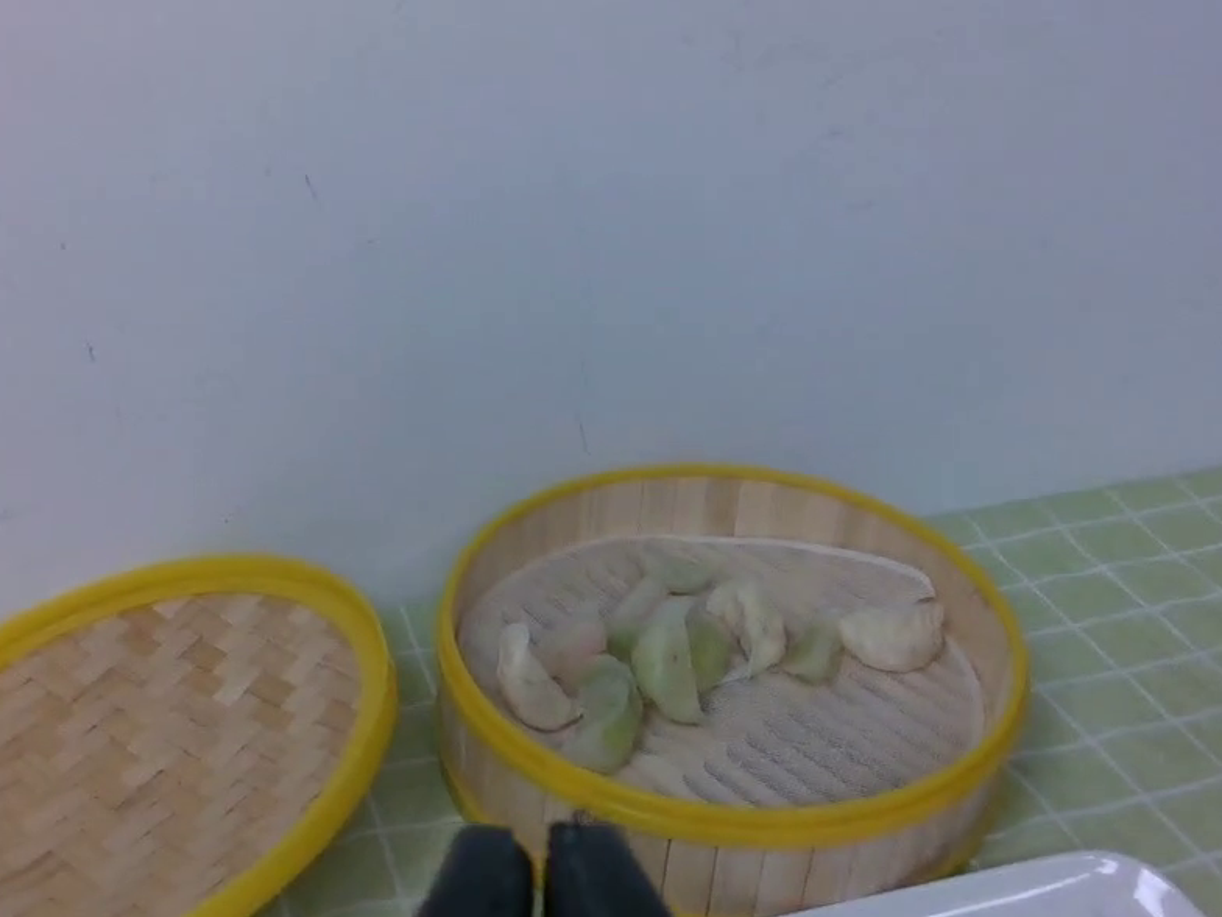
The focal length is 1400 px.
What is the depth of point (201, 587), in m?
0.682
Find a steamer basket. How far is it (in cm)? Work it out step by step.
Pixel: (744, 863)
Opposite edges: (440, 697), (1023, 697)
Size in pixels = 1023 - 440 = 583 px
Physical size: about 24.4 cm
Distance from the camera = focal length * physical size / size in pixels = 1400 * 24.4 / 583 = 58.6 cm
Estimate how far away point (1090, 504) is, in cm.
83.7
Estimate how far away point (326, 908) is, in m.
0.580
